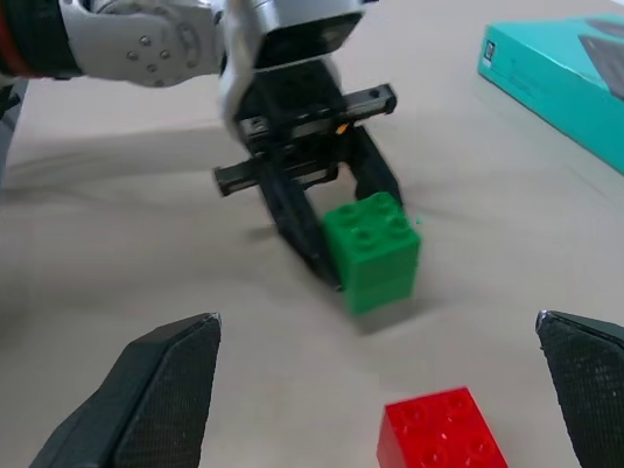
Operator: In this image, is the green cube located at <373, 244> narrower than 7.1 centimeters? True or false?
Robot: True
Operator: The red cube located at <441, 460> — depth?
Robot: About 13.5 centimeters
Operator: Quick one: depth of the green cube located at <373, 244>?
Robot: About 18.8 centimeters
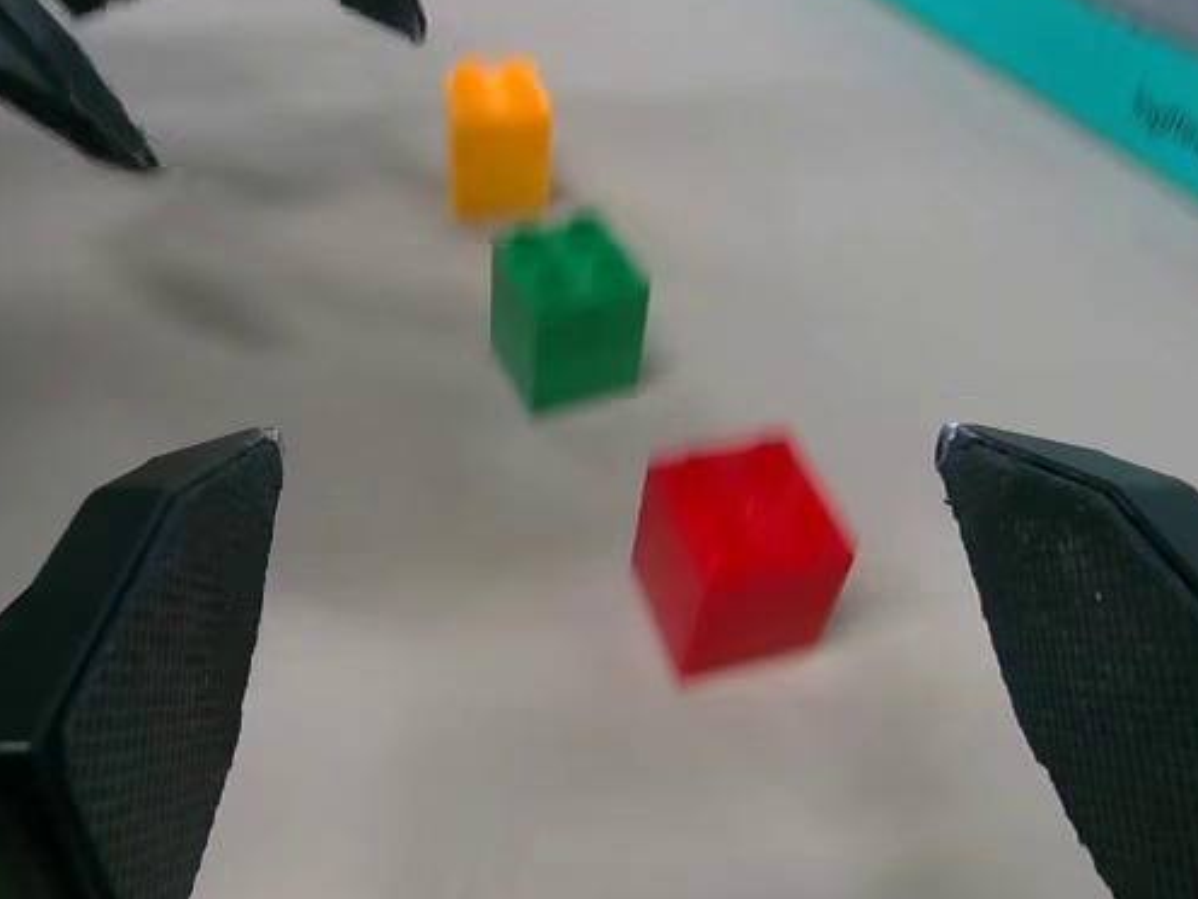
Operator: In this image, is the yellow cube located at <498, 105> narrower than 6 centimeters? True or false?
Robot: True
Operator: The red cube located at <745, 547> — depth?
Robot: About 16.6 centimeters
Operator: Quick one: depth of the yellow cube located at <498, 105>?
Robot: About 28.1 centimeters
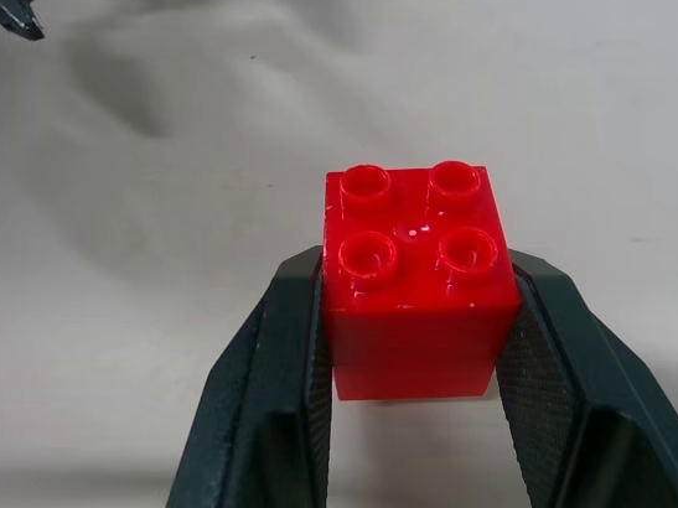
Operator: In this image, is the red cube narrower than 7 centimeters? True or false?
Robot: True
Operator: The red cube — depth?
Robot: About 7.4 centimeters
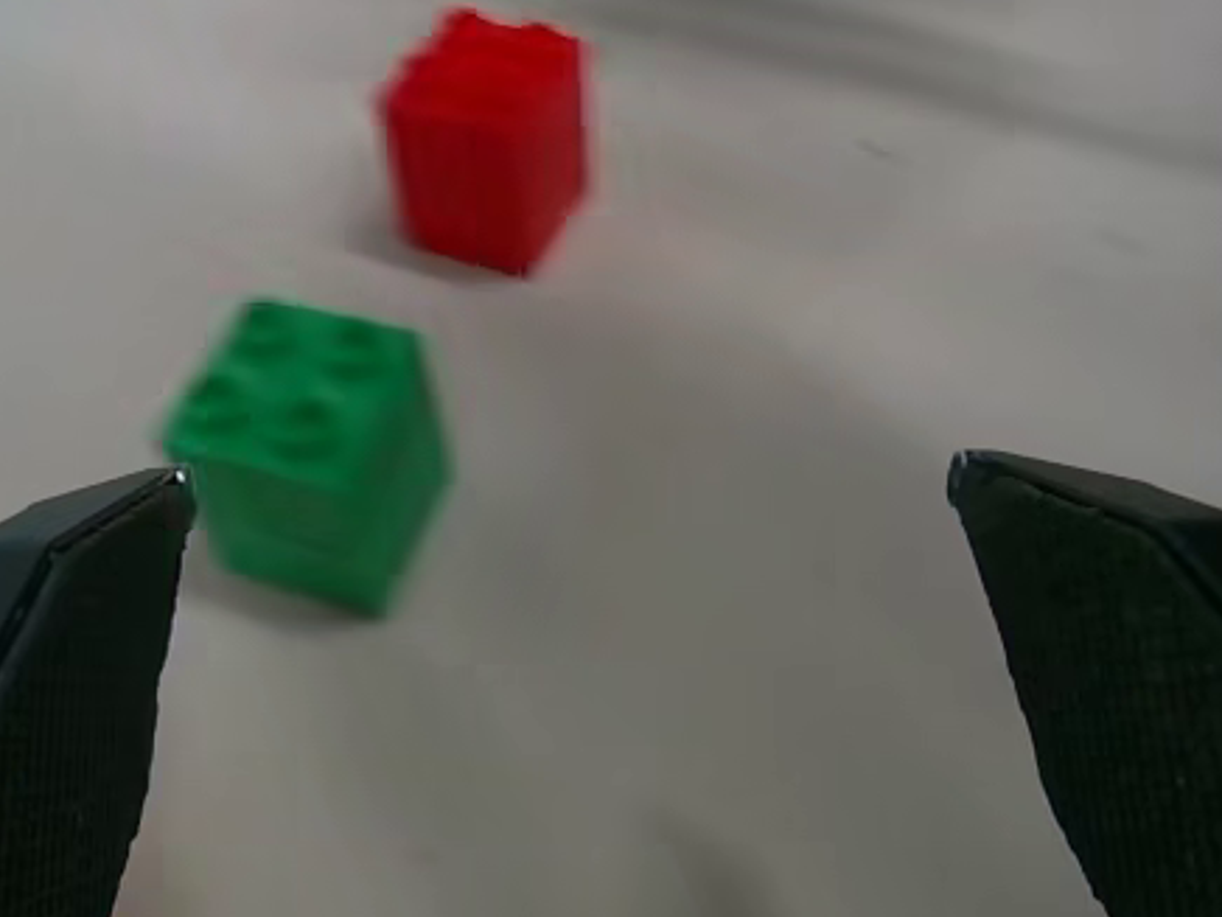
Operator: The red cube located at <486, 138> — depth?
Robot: About 20.0 centimeters
